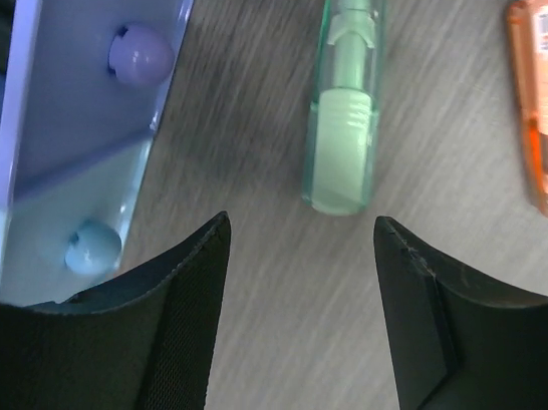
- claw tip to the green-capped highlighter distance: 4 cm
